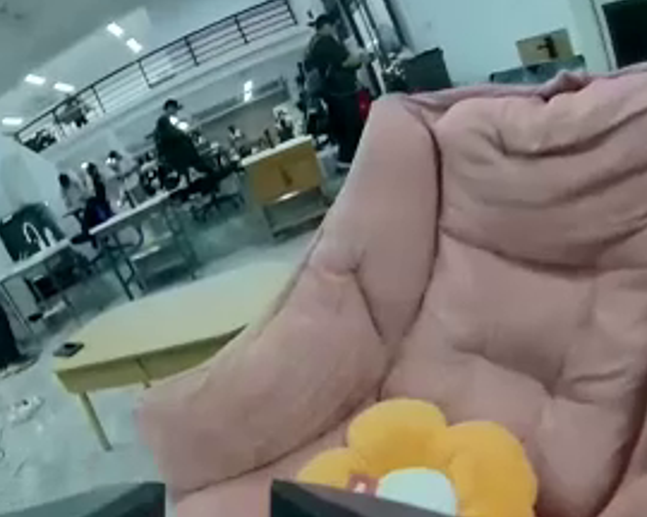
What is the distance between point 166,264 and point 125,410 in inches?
77.71

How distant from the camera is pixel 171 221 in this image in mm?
2963

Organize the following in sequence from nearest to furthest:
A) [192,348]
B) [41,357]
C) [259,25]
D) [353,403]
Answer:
[353,403] < [192,348] < [41,357] < [259,25]

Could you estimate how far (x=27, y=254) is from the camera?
109.30 inches

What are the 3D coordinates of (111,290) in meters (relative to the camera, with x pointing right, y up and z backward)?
(-2.051, -0.287, -3.087)

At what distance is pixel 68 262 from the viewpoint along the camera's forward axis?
2.953 m

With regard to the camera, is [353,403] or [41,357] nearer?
[353,403]

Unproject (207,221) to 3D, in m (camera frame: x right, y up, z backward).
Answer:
(-1.194, 0.410, -3.636)

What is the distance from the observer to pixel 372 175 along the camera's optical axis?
60.8 centimetres

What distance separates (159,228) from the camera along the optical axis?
3116 millimetres

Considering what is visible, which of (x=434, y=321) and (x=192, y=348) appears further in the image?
(x=192, y=348)

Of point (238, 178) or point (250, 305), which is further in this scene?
point (238, 178)

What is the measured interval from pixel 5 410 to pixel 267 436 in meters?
2.379

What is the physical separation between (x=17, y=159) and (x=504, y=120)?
524.2 centimetres

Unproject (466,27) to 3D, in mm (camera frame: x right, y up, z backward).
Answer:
(1477, 2230, -3339)

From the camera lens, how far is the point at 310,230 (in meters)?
3.227

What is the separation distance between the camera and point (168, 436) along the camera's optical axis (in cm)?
43.9

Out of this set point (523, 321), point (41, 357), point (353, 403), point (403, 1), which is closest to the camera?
point (523, 321)

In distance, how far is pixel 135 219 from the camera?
9.068 ft

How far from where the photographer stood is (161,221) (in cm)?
312.2

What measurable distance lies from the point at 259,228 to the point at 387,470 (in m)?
3.092

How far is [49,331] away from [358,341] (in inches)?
136.52

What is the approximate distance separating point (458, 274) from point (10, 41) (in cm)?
381.7
